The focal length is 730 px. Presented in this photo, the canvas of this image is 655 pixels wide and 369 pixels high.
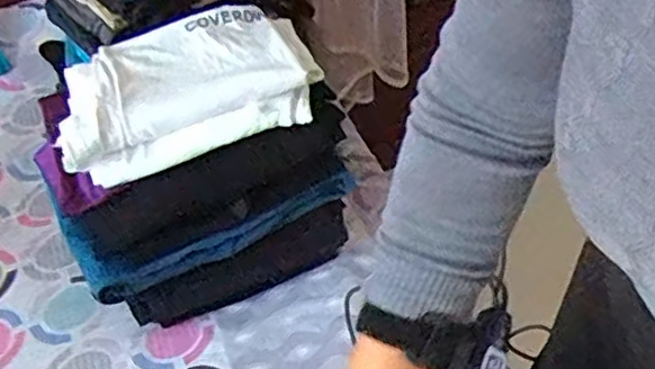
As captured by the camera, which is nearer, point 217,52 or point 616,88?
point 616,88

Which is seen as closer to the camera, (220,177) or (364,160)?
(220,177)

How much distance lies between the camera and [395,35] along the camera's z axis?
1213 mm

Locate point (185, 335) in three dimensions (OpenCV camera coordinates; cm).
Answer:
(-17.2, 18.4, 86.8)

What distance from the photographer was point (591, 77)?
251 mm

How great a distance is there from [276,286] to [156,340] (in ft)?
0.52

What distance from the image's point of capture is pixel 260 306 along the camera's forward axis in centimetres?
89.3

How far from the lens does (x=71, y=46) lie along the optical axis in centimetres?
109.6

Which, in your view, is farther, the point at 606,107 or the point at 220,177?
the point at 220,177

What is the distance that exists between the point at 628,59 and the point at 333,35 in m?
0.93

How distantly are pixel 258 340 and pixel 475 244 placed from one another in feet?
1.54

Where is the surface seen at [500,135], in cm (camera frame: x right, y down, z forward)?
(10.0, -2.8, 42.4)

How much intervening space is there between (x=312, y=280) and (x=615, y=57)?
2.283 ft

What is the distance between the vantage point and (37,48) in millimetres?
1214

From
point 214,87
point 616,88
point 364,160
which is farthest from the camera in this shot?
point 364,160

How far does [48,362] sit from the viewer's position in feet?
2.80

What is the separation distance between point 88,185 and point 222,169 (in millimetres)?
144

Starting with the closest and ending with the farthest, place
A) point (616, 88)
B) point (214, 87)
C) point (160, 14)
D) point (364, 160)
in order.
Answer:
1. point (616, 88)
2. point (214, 87)
3. point (160, 14)
4. point (364, 160)

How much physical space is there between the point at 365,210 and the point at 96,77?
0.40m

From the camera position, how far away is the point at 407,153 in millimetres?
455

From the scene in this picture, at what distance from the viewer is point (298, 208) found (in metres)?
0.86

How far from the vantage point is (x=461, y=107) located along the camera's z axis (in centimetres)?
42.3

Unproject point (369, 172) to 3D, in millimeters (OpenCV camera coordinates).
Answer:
(60, -16, 1048)
